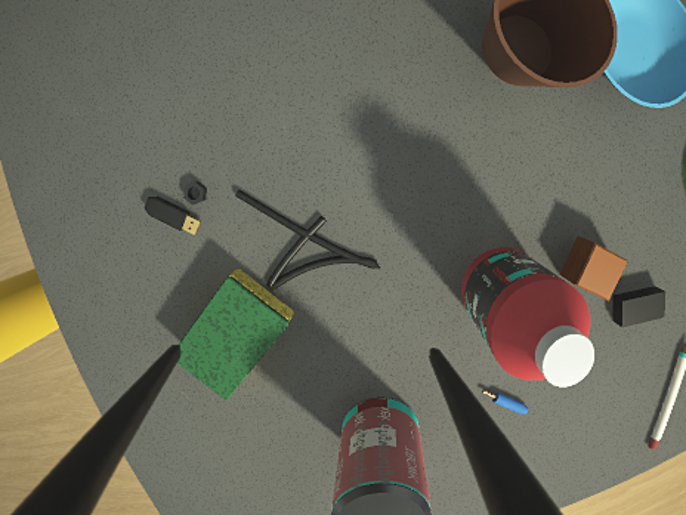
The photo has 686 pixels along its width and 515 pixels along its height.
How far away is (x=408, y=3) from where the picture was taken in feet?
1.039

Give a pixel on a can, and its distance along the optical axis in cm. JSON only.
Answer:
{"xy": [380, 478], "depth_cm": 27.4}

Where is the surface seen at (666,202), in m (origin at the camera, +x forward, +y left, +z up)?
(0.335, -0.277, 0.043)

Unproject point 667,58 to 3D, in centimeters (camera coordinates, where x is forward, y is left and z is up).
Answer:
(30.2, -27.3, 16.1)

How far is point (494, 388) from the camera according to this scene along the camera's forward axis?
0.377 m

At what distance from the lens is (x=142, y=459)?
0.418 m

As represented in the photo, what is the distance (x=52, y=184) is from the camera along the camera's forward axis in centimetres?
36.3

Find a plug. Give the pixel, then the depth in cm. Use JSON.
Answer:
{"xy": [172, 215], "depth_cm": 35.2}

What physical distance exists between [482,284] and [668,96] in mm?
219

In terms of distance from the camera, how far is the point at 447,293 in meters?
0.362

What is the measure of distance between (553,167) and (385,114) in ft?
0.453

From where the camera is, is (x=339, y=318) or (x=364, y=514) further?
(x=339, y=318)

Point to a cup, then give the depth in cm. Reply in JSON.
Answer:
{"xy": [549, 27], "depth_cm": 30.1}

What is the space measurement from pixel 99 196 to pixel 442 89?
29.4 centimetres

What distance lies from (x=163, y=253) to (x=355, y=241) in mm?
159

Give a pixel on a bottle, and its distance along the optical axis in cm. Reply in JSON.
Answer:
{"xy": [528, 317], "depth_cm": 24.6}

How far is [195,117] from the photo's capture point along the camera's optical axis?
0.344 metres

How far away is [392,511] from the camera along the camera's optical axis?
269mm

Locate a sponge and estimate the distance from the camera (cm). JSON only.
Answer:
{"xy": [232, 333], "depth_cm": 34.8}

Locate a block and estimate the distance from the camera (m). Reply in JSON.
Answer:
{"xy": [593, 268], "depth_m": 0.316}

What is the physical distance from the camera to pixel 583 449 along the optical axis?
38.7 cm
